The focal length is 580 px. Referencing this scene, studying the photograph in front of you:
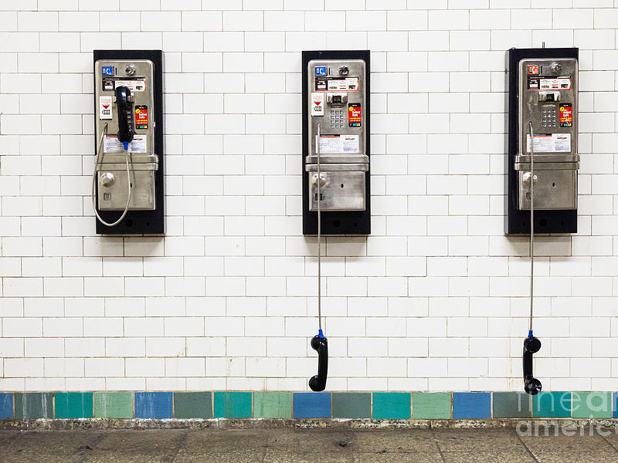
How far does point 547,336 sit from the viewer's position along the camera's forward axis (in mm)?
3170

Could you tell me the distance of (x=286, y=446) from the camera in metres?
2.94

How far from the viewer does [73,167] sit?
3.16m

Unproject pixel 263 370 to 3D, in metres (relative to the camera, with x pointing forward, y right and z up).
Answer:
(3.19, -0.25, -0.77)

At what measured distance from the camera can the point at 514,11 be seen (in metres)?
3.11

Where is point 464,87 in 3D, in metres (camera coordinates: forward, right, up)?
(3.13, 0.85, 0.78)

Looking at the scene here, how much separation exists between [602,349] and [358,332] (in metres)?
1.35

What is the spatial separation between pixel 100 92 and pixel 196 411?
180 centimetres

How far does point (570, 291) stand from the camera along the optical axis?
125 inches

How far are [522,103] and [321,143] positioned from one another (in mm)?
1066

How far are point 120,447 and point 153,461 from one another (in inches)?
11.6

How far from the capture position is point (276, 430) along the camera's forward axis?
124 inches

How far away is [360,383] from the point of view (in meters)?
3.18

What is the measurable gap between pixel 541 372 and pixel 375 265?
1.09 metres

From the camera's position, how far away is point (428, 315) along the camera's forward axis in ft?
10.4

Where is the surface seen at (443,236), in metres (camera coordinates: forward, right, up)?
(3.16, 0.74, -0.03)

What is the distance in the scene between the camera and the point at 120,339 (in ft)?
10.5

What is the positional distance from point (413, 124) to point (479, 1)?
0.74 metres
